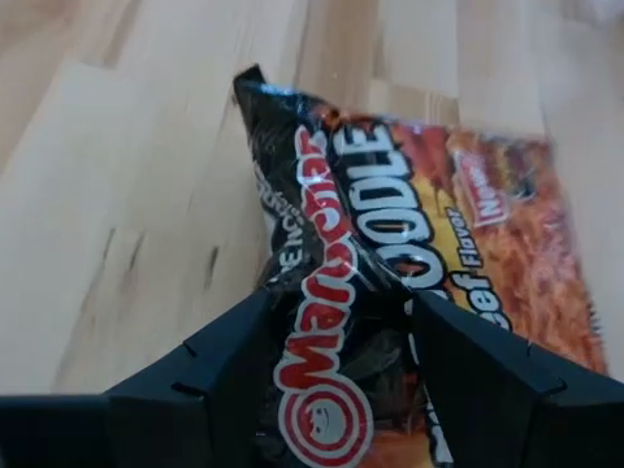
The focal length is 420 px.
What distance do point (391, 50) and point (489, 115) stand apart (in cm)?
5.8

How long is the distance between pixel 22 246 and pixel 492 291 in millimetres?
152

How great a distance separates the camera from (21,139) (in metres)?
0.158

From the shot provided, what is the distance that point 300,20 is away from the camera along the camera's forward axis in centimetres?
21.3

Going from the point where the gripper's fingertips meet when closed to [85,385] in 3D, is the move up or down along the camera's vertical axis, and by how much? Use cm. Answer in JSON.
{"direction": "down", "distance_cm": 2.7}

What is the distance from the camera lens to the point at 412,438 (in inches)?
3.70

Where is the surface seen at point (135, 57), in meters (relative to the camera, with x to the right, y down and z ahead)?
(-0.078, -0.078, 0.185)

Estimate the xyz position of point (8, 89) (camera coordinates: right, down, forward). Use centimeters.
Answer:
(-12.3, -5.9, 16.7)

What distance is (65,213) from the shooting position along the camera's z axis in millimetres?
149

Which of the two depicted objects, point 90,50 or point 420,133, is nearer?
point 420,133

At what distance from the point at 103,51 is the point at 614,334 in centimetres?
24.4

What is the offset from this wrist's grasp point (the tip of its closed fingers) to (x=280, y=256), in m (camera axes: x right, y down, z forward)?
(-0.016, -0.014, 0.003)

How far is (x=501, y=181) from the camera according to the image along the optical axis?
0.457 feet

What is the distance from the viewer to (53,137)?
16.1cm

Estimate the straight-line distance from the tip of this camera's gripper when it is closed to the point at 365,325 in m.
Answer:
0.013

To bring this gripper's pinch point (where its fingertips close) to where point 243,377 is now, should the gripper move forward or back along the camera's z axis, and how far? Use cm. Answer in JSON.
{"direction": "back", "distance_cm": 3.3}

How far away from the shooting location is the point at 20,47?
0.176 meters

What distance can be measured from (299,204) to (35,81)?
0.136 metres

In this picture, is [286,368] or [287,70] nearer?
[286,368]

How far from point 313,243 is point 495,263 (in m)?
0.055

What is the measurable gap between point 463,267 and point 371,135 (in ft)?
0.158

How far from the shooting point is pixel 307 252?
0.108 meters

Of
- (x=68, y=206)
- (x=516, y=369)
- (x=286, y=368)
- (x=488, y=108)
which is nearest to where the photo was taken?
(x=516, y=369)

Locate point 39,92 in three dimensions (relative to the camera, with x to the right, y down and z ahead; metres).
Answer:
(-0.112, -0.058, 0.168)

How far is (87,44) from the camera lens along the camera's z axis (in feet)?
0.601

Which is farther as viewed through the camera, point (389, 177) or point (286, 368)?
point (389, 177)

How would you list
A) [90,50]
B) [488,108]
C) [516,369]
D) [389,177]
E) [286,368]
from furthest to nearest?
[488,108] > [90,50] > [389,177] > [286,368] > [516,369]
